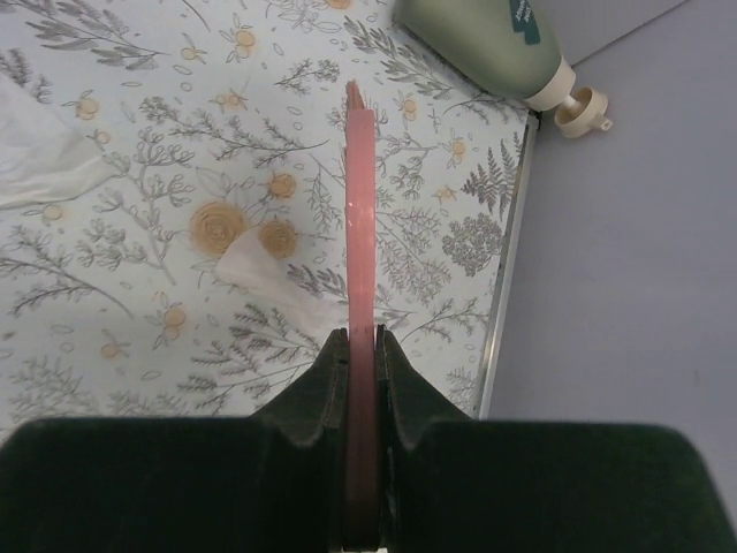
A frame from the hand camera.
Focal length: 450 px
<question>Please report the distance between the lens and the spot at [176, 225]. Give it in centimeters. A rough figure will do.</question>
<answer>30</answer>
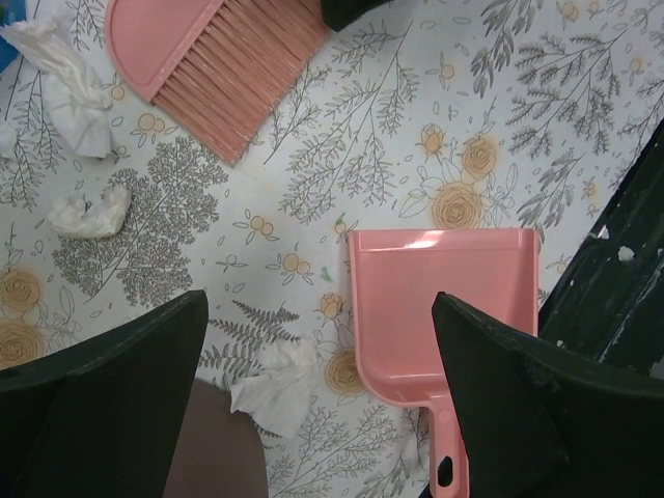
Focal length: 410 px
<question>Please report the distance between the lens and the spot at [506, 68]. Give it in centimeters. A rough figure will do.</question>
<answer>29</answer>
